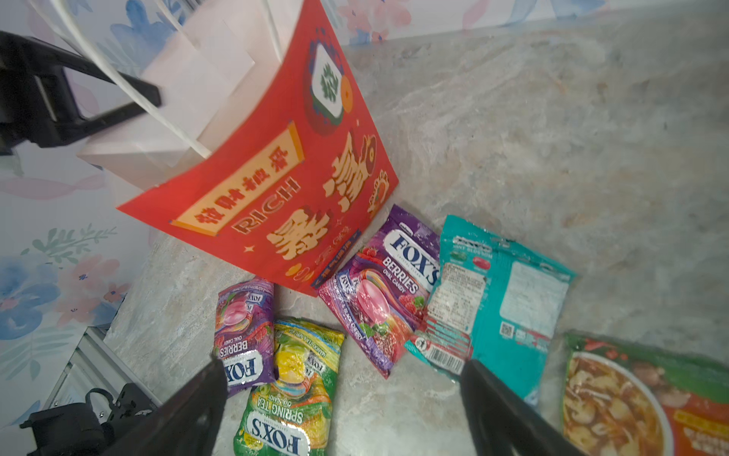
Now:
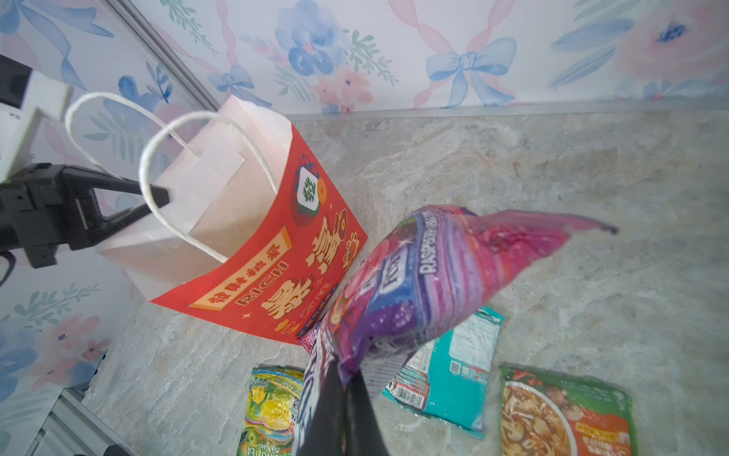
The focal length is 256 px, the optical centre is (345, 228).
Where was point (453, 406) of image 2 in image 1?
[501, 374]
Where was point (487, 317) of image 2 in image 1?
[552, 273]
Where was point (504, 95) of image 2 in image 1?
[588, 1]
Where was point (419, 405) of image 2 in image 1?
[458, 370]
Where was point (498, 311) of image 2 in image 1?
[567, 267]
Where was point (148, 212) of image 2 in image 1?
[135, 111]
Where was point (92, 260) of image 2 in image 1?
[108, 201]
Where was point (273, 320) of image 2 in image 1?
[283, 261]
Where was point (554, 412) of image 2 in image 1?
[643, 393]
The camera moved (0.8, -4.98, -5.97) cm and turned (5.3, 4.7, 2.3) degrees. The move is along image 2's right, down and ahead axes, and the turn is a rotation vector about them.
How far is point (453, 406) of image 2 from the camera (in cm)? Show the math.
Match in image 1: (501, 374)
Lens distortion: small, but non-square pixels can throw off triangulation
Estimated depth: about 30.7 cm
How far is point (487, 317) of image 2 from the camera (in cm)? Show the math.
Match in image 1: (552, 273)
Lens distortion: small
With the camera's turn undone = (552, 273) rotated by (-5.3, -4.7, -2.3) degrees = (525, 287)
Disparity in x = 525 - 487 = 38 px
Pixels from centre = 525 - 345 = 180 px
Depth = (focal length * move right - pixels from centre * move ahead) / disparity = (256 * 0.8 - 180 * (-5.97)) / 38 = (204.8 - (-1074.6)) / 38 = 1279.4 / 38 = 33.7 cm
